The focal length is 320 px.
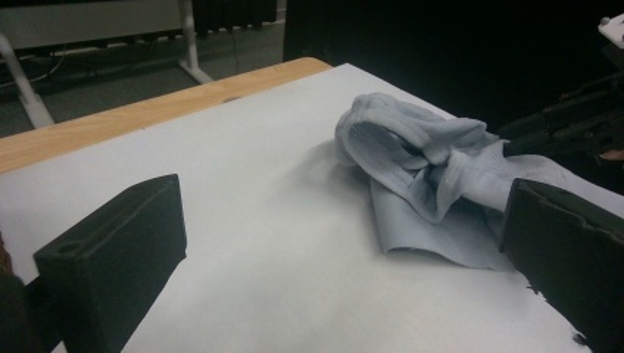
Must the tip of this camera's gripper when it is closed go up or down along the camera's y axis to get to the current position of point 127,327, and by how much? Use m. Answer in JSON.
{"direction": "down", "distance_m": 0.024}

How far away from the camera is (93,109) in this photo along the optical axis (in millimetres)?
1466

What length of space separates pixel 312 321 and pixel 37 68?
6.641ft

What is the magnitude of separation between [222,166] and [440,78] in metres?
0.762

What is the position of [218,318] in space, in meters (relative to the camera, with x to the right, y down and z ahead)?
(-0.070, 0.106, 0.239)

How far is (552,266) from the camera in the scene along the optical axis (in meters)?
0.071

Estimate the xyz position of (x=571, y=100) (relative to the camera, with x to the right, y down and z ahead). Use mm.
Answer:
(248, -73, 303)

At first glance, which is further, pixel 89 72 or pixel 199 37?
pixel 199 37

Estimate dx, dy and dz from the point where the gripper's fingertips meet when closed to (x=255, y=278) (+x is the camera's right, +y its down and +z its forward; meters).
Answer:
(-0.057, 0.077, 0.153)

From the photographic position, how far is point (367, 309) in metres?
0.260

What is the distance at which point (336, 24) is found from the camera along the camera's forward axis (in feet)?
4.450

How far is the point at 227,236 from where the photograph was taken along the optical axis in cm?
29.4

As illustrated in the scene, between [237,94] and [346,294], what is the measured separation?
0.379 meters

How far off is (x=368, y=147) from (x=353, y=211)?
6.8 cm

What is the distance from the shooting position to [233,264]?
27.4 centimetres

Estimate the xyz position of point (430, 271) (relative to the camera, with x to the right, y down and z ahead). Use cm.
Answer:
(10.9, 8.7, 29.5)

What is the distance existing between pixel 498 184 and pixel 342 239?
15.0cm

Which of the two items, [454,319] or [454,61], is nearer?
[454,319]

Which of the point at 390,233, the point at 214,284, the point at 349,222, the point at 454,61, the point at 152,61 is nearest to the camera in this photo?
the point at 214,284

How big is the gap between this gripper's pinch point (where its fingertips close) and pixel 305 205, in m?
0.224

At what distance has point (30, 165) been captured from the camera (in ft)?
1.062

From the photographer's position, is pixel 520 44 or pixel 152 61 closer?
pixel 520 44

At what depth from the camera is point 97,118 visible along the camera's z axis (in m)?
0.432

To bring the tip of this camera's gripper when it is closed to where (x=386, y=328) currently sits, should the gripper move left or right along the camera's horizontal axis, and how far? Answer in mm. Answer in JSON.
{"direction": "right", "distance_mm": 49}

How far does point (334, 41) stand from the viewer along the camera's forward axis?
1.397 m

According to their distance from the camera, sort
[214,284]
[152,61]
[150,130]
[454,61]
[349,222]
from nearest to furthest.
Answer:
[214,284] < [349,222] < [150,130] < [454,61] < [152,61]

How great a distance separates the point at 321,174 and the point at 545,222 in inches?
12.03
